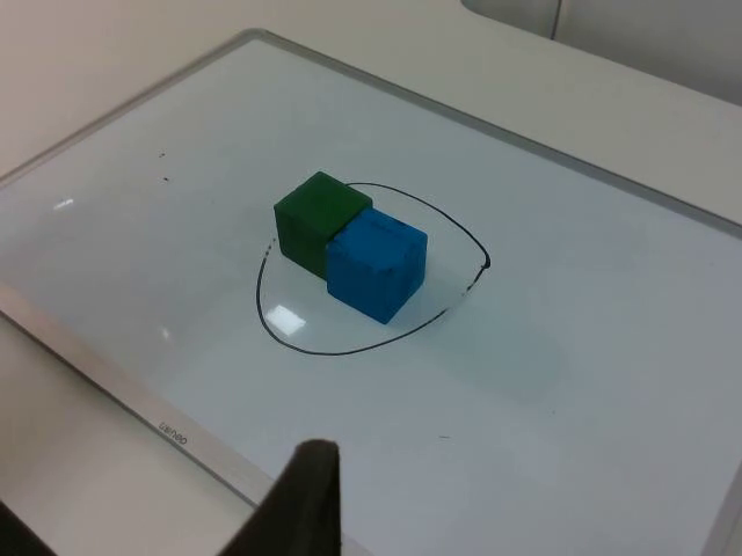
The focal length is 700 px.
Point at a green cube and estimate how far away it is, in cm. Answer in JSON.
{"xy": [318, 209], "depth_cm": 48.4}
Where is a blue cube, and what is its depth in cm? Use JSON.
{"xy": [377, 254], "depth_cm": 45.7}
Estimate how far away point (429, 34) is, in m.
0.75
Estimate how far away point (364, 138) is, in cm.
62.3
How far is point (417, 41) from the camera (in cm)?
74.1
